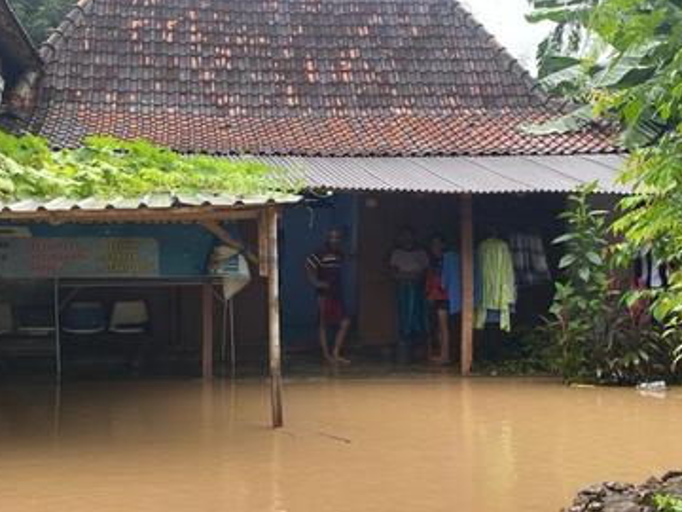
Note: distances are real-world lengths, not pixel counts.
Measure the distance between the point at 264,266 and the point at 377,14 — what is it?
26.1ft

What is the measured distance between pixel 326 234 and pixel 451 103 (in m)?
2.42

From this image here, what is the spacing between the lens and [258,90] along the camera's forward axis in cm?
1299

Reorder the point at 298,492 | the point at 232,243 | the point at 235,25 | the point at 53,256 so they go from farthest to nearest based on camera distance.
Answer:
the point at 235,25 > the point at 53,256 > the point at 232,243 > the point at 298,492

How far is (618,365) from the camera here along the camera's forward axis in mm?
10574

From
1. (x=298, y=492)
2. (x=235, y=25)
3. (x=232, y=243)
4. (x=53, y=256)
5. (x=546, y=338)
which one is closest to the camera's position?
(x=298, y=492)

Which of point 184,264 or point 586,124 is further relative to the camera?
point 586,124

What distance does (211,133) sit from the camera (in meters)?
11.7

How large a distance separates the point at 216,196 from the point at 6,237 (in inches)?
140

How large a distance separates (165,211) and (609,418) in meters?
4.26

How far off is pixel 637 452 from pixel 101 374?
6.27 meters

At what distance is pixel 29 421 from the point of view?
801cm

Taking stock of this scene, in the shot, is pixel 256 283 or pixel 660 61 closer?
pixel 660 61

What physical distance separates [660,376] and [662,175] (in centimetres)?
682

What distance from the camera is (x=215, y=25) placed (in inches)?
549

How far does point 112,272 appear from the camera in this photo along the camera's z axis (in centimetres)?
982

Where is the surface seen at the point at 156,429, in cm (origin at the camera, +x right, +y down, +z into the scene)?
(-144, 136, 773)

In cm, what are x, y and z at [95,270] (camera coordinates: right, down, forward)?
(-242, 14, 977)

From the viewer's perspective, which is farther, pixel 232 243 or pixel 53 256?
pixel 53 256

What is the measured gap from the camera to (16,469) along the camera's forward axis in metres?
6.29

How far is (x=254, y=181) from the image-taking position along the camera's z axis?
7.34 m

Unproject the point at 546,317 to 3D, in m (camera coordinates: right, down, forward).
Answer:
(2.48, 0.75, 12.15)

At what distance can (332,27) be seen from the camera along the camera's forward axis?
1424cm
